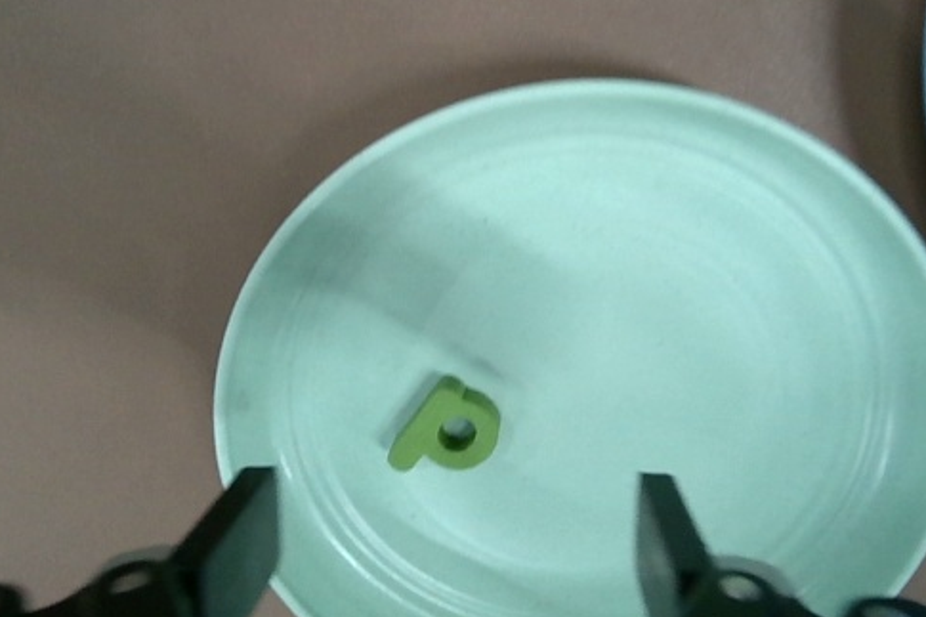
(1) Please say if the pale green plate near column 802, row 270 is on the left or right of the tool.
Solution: Right, as far as I can tell.
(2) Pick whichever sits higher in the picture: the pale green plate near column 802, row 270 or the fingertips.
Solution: The pale green plate near column 802, row 270 is higher in the picture.
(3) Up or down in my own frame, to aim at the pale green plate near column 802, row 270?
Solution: That's a move up.
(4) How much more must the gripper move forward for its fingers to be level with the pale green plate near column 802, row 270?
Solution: 36 mm forward.
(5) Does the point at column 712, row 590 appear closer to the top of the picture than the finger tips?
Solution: No.
